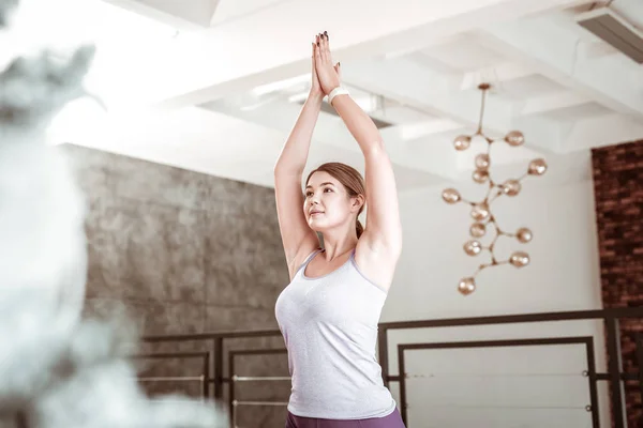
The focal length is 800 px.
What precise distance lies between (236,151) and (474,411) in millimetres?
3833

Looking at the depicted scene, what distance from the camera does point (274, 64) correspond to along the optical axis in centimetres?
461

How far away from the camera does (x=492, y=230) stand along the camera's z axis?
8617 millimetres

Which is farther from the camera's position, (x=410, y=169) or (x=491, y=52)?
(x=410, y=169)

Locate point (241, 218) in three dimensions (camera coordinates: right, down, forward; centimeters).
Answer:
(-84, 5, 832)

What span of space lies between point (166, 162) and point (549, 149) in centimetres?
366

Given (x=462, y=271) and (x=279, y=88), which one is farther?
(x=462, y=271)

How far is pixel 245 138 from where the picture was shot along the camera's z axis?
7.05 meters

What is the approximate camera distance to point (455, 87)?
6.58 meters

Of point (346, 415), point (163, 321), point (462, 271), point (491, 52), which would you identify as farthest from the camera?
point (462, 271)

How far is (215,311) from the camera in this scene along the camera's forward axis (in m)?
7.85

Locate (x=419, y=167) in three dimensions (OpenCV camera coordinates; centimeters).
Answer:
(101, -48, 818)

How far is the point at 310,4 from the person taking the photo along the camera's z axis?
441 cm

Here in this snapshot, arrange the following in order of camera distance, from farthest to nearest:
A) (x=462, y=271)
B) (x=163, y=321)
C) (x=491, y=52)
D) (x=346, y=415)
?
(x=462, y=271), (x=163, y=321), (x=491, y=52), (x=346, y=415)

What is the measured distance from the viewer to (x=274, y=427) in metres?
8.19

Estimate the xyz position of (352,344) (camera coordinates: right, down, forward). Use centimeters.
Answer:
(6, 24, 149)

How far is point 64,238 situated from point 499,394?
15.6 feet

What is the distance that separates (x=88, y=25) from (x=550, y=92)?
401 cm

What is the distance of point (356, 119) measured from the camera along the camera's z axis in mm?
1606

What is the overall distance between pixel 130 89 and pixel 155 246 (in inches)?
85.8

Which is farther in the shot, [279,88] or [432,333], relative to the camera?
[432,333]

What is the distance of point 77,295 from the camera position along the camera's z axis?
6438mm

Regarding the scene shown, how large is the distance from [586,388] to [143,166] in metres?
4.81
